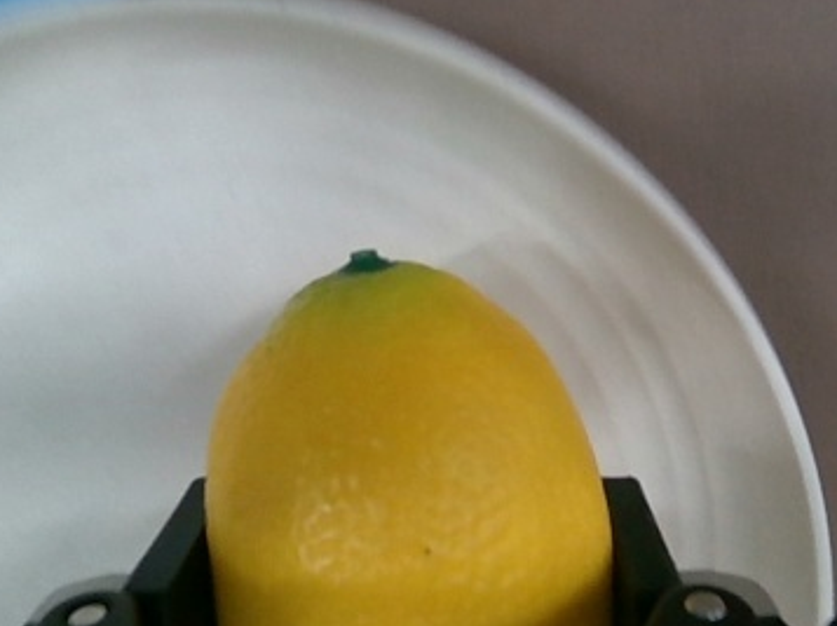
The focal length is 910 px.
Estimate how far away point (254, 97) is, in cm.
16.5
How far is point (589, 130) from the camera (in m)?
0.171
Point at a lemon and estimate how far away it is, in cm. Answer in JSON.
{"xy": [411, 533], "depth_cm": 10.8}
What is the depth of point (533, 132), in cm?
16.9
